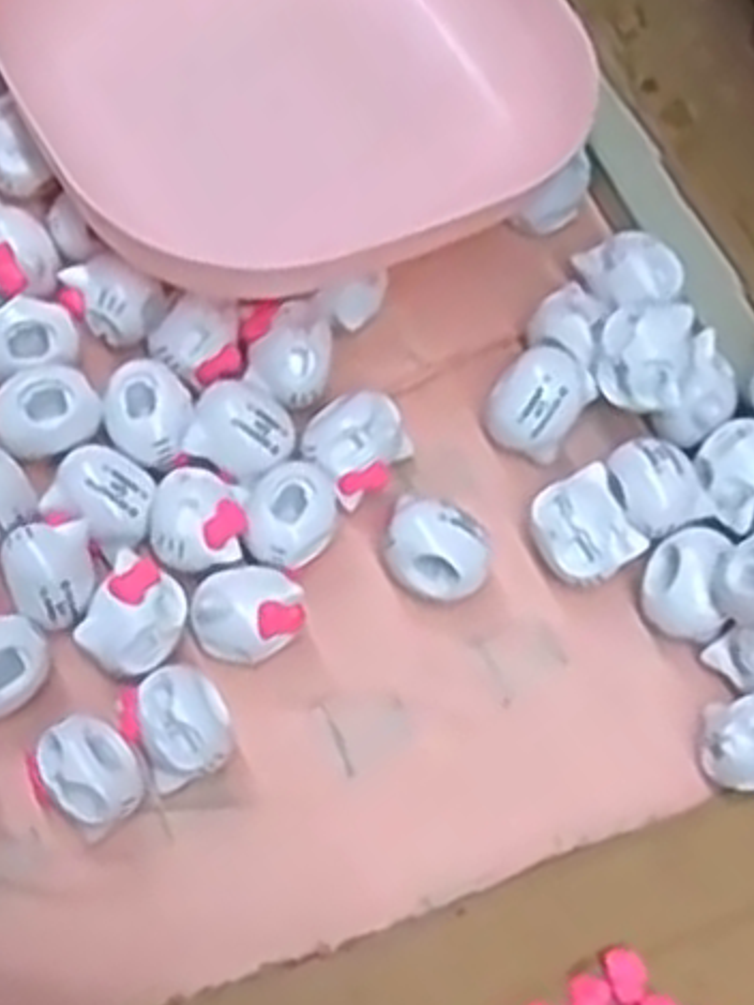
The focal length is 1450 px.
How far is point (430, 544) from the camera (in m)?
0.33
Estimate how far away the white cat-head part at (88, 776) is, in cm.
32.4
